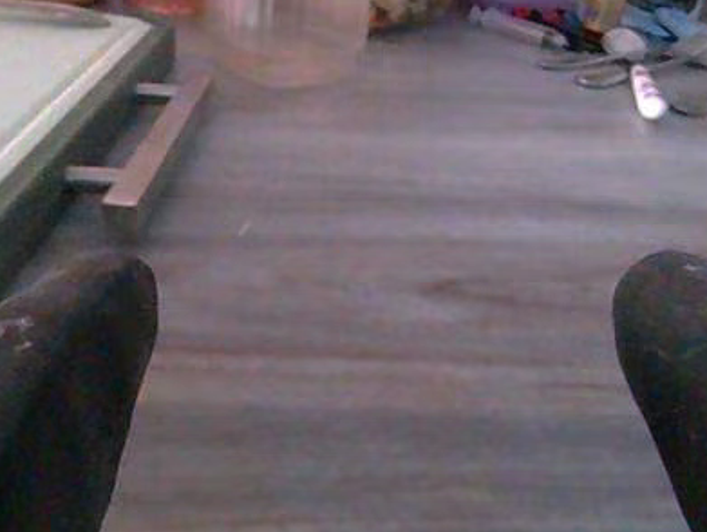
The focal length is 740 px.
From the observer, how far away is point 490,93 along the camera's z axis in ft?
1.344

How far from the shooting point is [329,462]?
0.170 metres

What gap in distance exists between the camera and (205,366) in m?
0.193

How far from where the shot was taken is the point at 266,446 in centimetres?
17.2

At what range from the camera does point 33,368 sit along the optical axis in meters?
0.068

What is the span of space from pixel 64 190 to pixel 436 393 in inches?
5.65

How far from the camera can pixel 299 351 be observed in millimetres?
202

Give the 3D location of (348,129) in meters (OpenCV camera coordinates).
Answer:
(-0.003, -0.064, 0.344)

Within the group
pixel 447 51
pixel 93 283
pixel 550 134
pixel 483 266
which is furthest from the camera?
pixel 447 51

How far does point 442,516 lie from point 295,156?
186mm

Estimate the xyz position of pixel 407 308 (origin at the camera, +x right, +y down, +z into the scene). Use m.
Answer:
(0.016, 0.013, 0.225)

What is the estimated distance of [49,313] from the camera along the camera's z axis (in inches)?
3.02

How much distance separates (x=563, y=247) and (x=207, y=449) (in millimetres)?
157

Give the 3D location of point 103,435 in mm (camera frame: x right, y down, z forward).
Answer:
(-28, 19, 82)

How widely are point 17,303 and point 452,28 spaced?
0.480 meters

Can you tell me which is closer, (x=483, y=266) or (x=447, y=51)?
(x=483, y=266)

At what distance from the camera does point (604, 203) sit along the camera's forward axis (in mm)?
304

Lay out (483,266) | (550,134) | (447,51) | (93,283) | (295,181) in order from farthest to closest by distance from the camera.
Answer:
(447,51) → (550,134) → (295,181) → (483,266) → (93,283)

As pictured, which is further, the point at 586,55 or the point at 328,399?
the point at 586,55

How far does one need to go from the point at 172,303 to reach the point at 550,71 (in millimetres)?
325

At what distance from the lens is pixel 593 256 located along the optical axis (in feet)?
0.870

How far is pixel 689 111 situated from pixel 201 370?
34.7 cm

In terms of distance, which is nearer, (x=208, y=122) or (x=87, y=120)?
(x=87, y=120)
